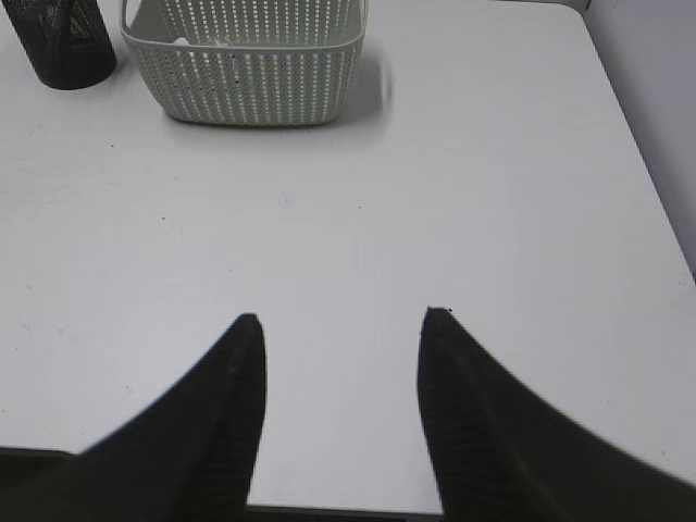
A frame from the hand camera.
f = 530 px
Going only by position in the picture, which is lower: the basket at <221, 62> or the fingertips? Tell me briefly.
In the picture, the fingertips appear lower than the basket at <221, 62>.

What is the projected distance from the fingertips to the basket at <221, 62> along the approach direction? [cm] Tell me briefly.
35.5 centimeters or so.

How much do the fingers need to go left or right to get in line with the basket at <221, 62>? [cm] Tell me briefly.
Should be 9.3 centimeters left.

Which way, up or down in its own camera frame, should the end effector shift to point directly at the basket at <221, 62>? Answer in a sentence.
Head up to aim at the basket at <221, 62>.

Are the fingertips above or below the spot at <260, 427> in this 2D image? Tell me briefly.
The fingertips appear above the spot at <260, 427> in the 2D image.

